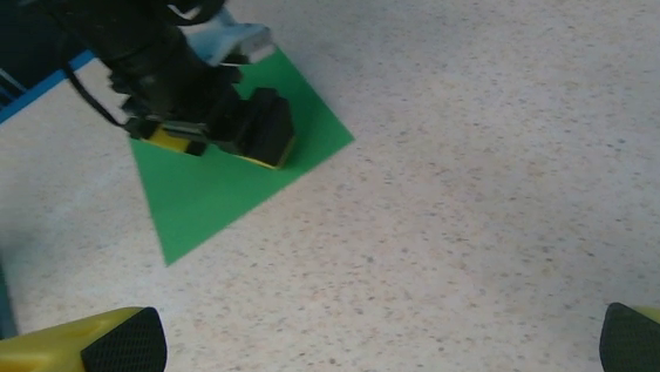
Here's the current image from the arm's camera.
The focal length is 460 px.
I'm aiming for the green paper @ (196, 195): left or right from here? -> Going by the photo, left.
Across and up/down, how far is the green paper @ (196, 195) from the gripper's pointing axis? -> Go 17.2 cm to the left and 14.8 cm down.
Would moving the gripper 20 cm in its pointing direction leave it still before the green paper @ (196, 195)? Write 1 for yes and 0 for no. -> 1
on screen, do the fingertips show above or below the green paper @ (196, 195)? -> The fingertips appear below the green paper @ (196, 195) in the picture.
